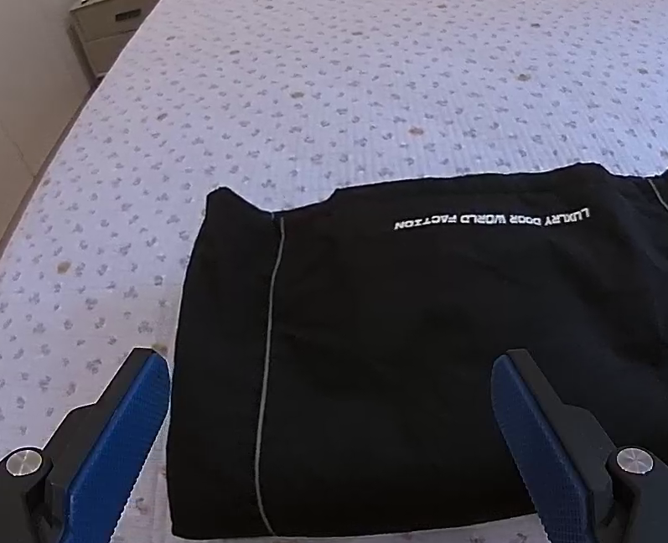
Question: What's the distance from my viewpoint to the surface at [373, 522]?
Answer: 34.2 cm

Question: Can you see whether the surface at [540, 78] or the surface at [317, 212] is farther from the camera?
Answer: The surface at [540, 78]

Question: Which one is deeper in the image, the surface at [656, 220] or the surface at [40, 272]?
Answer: The surface at [40, 272]

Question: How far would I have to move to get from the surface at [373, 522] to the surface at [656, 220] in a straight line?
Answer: 42.7 cm

